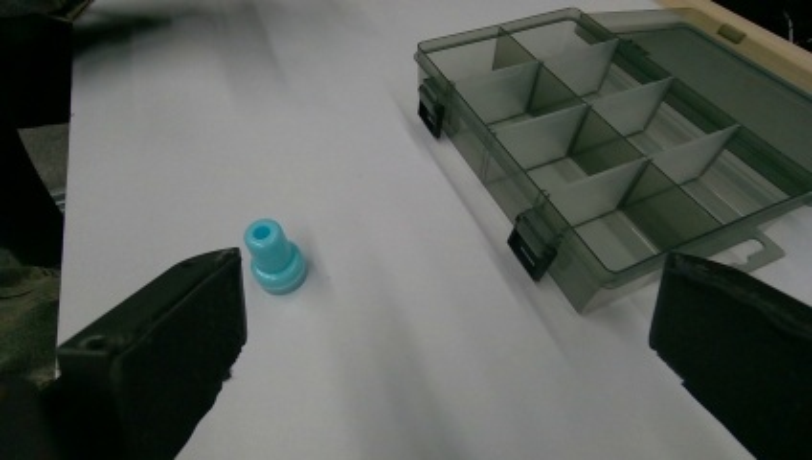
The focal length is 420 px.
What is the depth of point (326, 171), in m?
0.266
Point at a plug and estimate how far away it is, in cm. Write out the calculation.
Position in the image: (272, 255)
Edges: (249, 224), (295, 288)
Span in the image = sqrt((295 - 249)**2 + (288 - 224)**2) = 79 px
Real span ~ 4.0 cm
Depth = focal length * real span / span in the image = 420 * 4.0 / 79 = 21.3 cm
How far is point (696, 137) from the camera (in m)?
0.248
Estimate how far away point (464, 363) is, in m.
0.191
